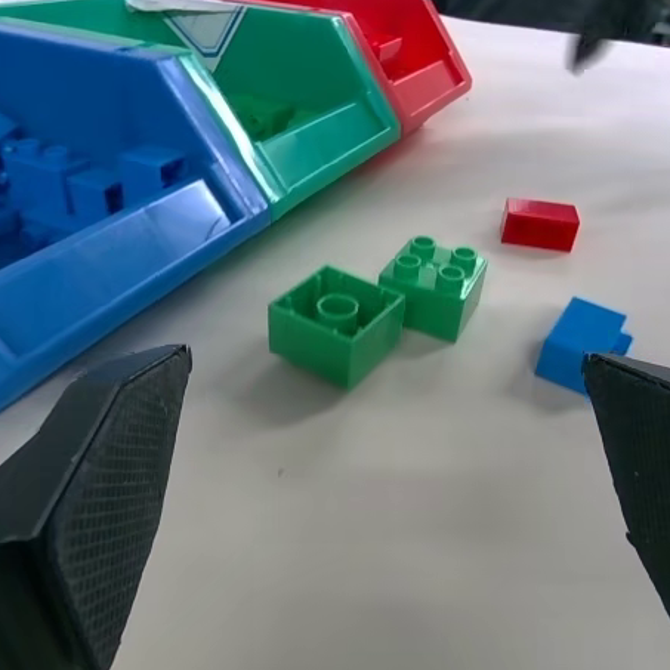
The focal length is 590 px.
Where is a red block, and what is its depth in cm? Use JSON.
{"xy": [543, 225], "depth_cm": 25.9}
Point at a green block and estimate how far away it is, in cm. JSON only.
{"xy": [336, 326], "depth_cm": 18.2}
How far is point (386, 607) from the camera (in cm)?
12.6
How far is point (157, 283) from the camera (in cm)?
17.7
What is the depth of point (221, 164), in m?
0.20
